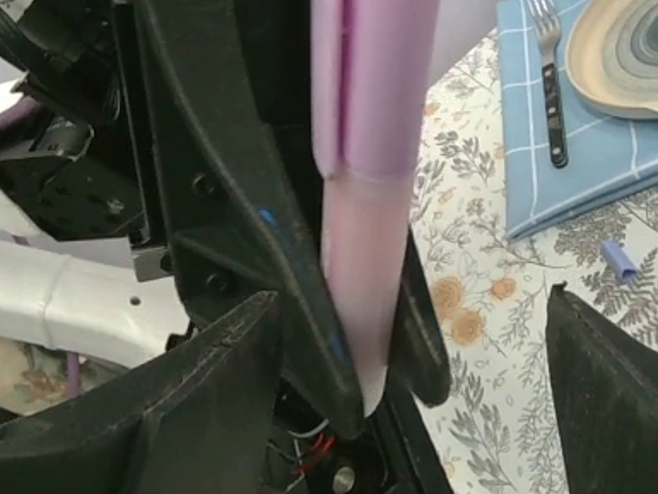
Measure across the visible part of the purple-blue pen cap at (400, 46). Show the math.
True span ≈ 1.4 cm
Edge pixels: (346, 48), (431, 46)
Span in pixels = √((431 − 346)² + (48 − 46)²) = 85 px
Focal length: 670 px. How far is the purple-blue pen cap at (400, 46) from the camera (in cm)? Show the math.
Distance from the camera = focal length × true span ÷ span in pixels = 670 × 1.4 ÷ 85 = 11.0 cm
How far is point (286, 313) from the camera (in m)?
0.15
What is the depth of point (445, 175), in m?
0.61
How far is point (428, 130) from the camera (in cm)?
67.2
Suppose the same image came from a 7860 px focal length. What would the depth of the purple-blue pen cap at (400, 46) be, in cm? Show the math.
Distance from the camera = focal length × true span ÷ span in pixels = 7860 × 1.4 ÷ 85 = 129.5 cm
